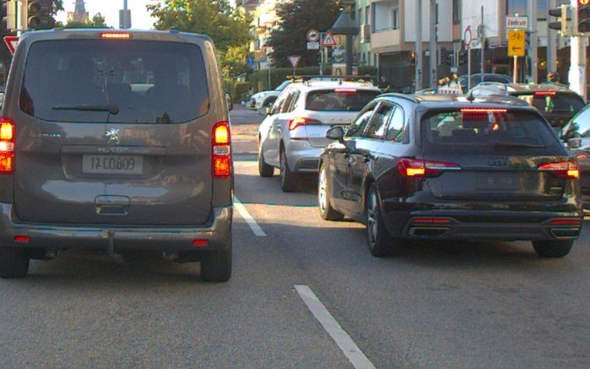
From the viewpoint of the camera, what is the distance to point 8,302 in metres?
8.36

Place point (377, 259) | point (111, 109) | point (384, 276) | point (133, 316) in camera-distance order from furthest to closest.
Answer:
point (377, 259)
point (384, 276)
point (111, 109)
point (133, 316)

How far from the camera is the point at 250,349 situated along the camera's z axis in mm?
7204

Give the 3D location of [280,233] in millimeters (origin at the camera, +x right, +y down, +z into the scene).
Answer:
(-159, 479, 12556)

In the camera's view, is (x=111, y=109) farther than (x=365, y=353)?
Yes

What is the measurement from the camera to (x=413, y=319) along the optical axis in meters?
8.36

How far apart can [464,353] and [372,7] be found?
7173 centimetres

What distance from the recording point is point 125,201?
348 inches

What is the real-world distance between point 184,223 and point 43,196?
106cm

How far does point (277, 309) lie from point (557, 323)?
1842mm

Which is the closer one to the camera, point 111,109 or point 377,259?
point 111,109

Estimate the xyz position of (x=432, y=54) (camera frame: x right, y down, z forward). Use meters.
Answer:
(6.42, -5.83, 57.74)

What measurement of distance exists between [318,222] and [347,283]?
166 inches

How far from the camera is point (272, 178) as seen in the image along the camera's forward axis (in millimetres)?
19591

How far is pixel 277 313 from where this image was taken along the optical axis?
826 centimetres

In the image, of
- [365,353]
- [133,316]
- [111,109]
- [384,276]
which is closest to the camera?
[365,353]

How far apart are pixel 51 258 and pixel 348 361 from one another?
3.20 metres

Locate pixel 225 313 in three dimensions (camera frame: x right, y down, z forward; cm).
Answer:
(-48, 83, 834)

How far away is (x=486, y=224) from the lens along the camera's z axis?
10.4 meters

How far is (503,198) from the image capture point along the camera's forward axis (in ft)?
34.4

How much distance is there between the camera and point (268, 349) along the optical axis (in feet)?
23.6

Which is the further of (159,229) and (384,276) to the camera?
(384,276)

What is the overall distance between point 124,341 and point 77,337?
1.31m
